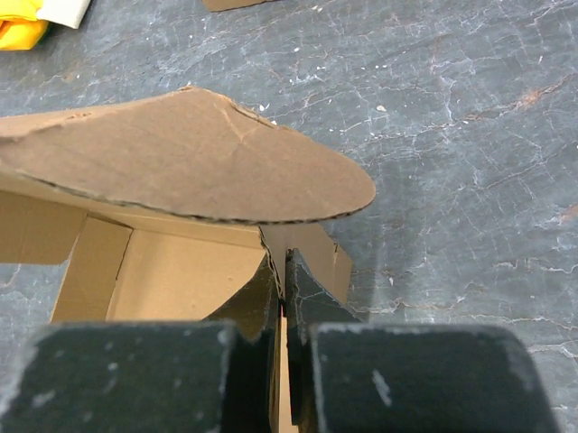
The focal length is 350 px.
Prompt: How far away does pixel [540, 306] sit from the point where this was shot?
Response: 0.255 m

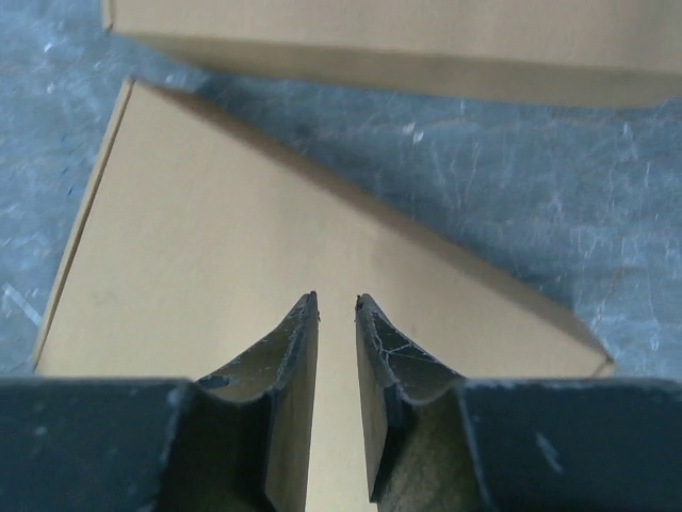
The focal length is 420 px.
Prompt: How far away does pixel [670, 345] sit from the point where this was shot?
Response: 0.233 m

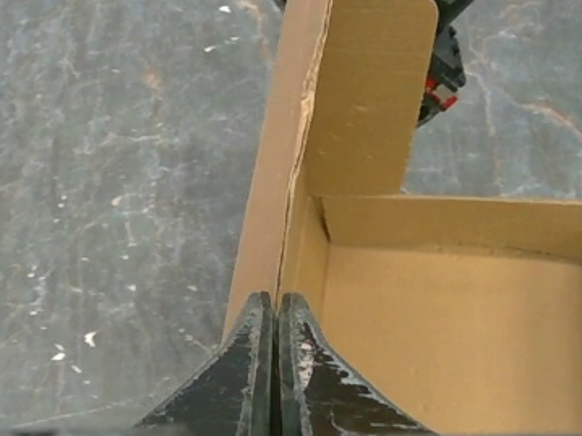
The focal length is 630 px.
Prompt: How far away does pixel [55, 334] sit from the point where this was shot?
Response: 0.449 m

